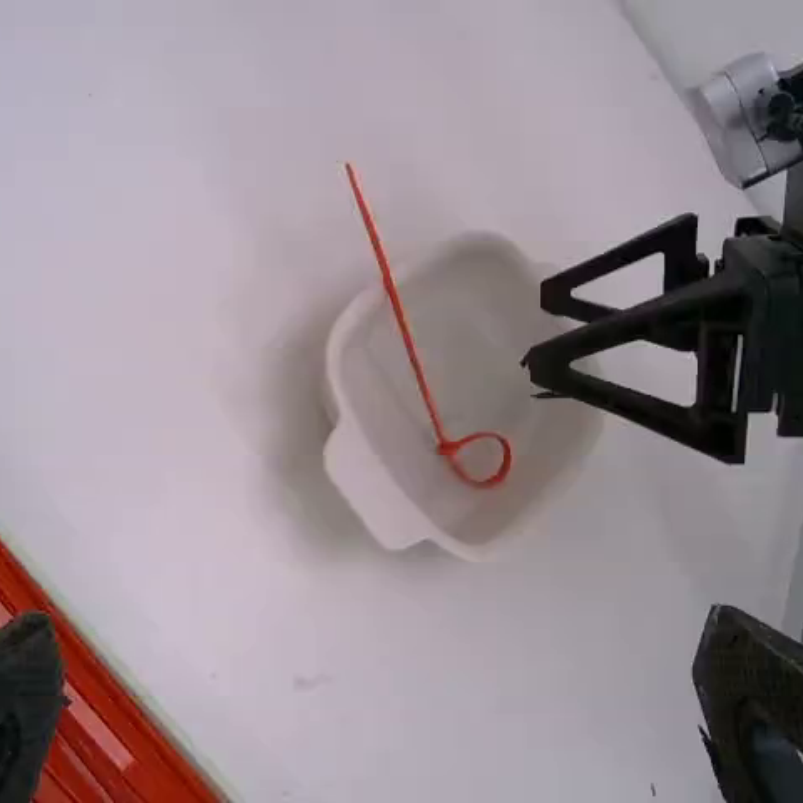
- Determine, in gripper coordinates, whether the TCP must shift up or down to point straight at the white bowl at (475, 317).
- Down.
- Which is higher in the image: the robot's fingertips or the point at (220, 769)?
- The robot's fingertips.
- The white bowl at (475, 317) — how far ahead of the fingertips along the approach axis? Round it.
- 32 centimeters.
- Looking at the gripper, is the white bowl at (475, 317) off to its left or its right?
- Right.
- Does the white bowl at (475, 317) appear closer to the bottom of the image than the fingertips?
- No.
